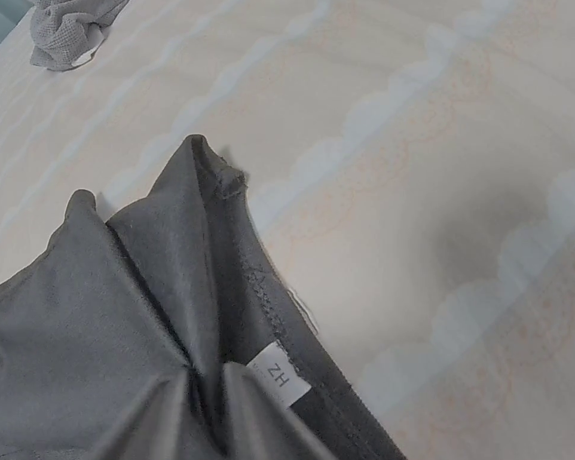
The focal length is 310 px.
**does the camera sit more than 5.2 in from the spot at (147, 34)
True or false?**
True

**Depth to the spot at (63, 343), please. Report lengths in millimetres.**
138 mm

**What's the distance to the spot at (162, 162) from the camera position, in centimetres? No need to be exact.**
15 cm

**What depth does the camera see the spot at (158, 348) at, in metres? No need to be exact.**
0.12 m

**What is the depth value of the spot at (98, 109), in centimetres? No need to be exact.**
20 cm

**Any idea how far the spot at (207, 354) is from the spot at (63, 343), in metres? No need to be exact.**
0.10 m

